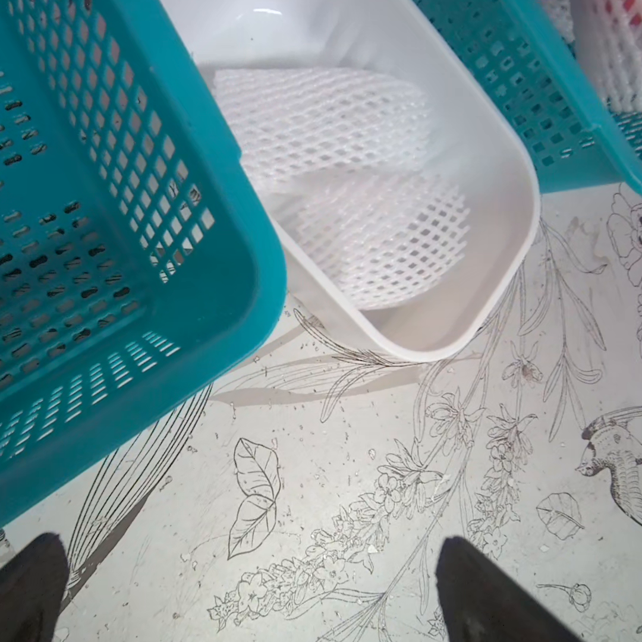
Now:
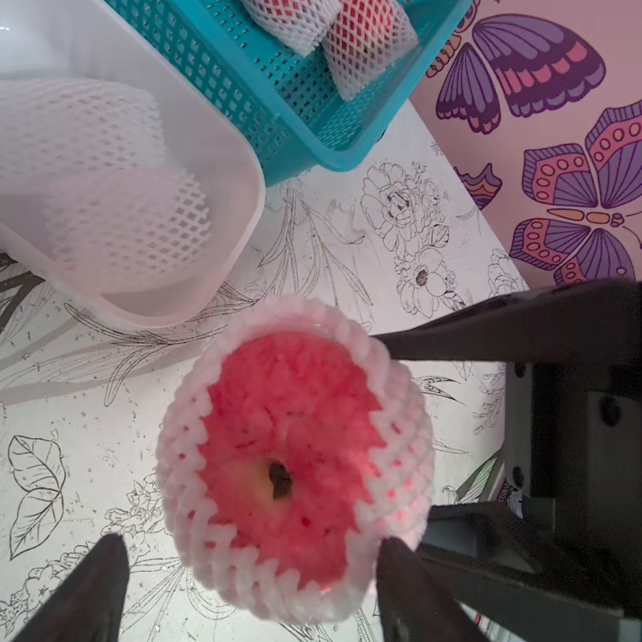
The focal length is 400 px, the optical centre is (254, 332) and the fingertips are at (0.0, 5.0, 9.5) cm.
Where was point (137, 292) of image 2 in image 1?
[376, 310]
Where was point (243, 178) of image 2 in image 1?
[512, 192]
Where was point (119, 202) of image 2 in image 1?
[381, 212]
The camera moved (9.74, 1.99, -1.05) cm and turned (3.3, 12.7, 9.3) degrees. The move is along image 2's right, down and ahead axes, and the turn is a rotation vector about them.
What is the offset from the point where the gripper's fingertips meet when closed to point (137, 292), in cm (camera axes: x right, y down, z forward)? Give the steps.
Same point in image 1: (376, 310)
Lens distortion: small
Without the rotation = (376, 310) rotated by (-3.3, -12.7, -9.3) degrees = (281, 322)
Disparity in x = 281 - 137 = 144 px
Pixels from centre = 281 - 254 = 27 px
Depth = (focal length · move right - pixels from centre · move ahead) / disparity = (400 · 9.74 - 27 · (-1.05)) / 144 = (3896 - (-28.35)) / 144 = 3924.35 / 144 = 27.3 cm
Right of the camera = (x - centre x) · depth / focal length = (137 - 254) · 27.3 / 400 = -8.0 cm
Down from the camera = (y - centre y) · depth / focal length = (292 - 332) · 27.3 / 400 = -2.7 cm
From the fingertips = (right, down, depth) - fingertips = (-8.0, -2.7, 27.3) - (0.0, 5.0, 9.5) = (-8.0, -7.7, 17.8) cm
Between the fingers? no
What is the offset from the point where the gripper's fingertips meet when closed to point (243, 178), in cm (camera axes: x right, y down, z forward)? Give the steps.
Same point in image 1: (512, 192)
Lens distortion: small
Without the rotation = (512, 192) rotated by (-3.3, -12.7, -9.3) degrees = (377, 201)
Disparity in x = 377 - 243 = 134 px
Pixels from centre = 377 - 254 = 123 px
Depth = (focal length · move right - pixels from centre · move ahead) / disparity = (400 · 9.74 - 123 · (-1.05)) / 134 = (3896 - (-129.15)) / 134 = 4025.15 / 134 = 30.0 cm
Right of the camera ≈ -0.8 cm
Down from the camera ≈ -10.9 cm
From the fingertips = (right, down, depth) - fingertips = (-0.8, -10.9, 30.0) - (0.0, 5.0, 9.5) = (-0.8, -15.9, 20.5) cm
Between the fingers? no
